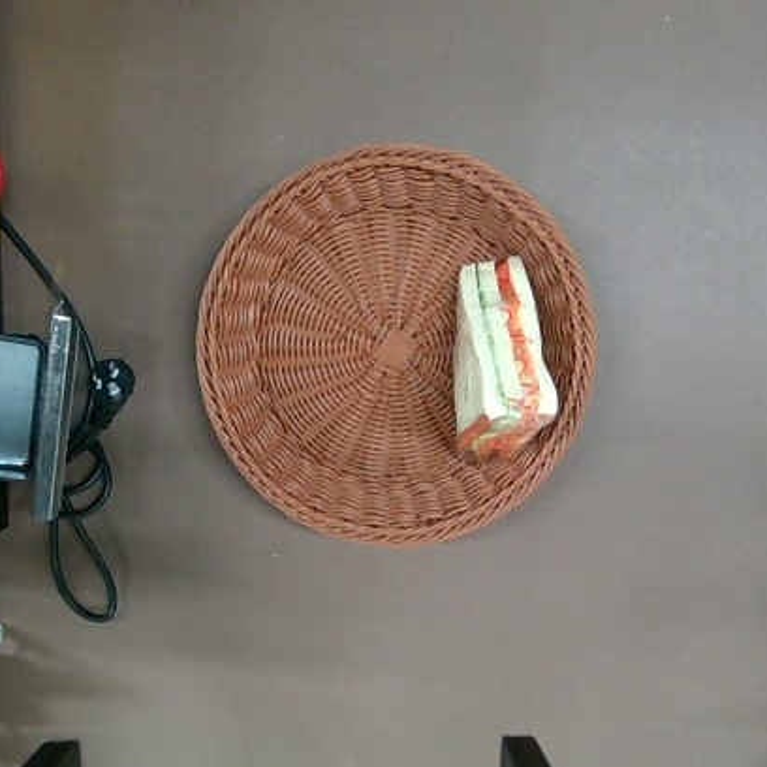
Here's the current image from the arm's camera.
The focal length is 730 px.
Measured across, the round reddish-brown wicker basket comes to 0.294m.
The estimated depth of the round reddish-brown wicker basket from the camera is 0.574m.
